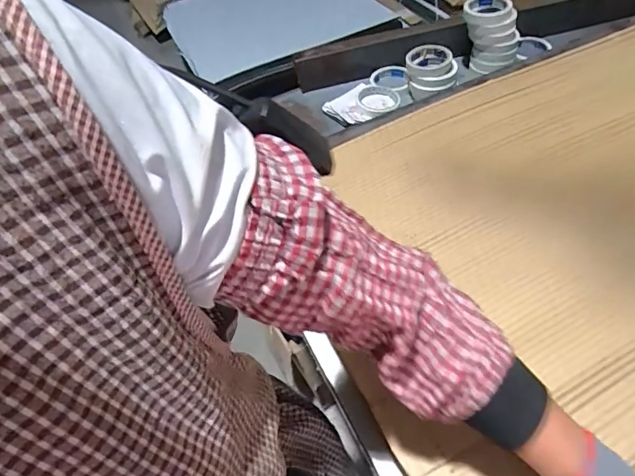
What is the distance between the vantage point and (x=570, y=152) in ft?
2.086

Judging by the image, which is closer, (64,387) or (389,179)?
(64,387)

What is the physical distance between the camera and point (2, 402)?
0.523 ft

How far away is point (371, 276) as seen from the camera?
27.2 cm

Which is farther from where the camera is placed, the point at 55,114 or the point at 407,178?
the point at 407,178

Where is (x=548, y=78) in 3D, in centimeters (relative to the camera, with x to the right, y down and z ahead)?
(42.3, -29.2, 76.9)

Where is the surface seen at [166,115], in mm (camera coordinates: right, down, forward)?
(-60, -50, 188)

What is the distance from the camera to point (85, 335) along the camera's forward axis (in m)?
0.180

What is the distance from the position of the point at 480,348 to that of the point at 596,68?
717mm

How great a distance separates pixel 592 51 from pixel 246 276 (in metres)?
0.892

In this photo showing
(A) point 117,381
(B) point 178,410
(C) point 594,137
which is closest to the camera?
(A) point 117,381

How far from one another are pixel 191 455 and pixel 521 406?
0.246 m

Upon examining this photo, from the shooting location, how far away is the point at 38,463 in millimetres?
173

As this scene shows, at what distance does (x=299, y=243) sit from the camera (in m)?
0.232

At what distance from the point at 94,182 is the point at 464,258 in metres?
0.483

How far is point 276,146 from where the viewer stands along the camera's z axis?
10.20 inches

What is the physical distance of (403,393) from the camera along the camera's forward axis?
1.070 feet

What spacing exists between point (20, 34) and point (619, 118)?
30.72 inches

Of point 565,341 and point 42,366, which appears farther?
point 565,341

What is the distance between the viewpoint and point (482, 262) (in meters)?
0.557

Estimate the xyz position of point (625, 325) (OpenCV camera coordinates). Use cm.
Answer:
(33.8, 9.6, 45.7)

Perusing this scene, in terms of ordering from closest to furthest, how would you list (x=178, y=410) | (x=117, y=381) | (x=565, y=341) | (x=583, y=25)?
(x=117, y=381) < (x=178, y=410) < (x=565, y=341) < (x=583, y=25)

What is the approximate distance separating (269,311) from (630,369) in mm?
397
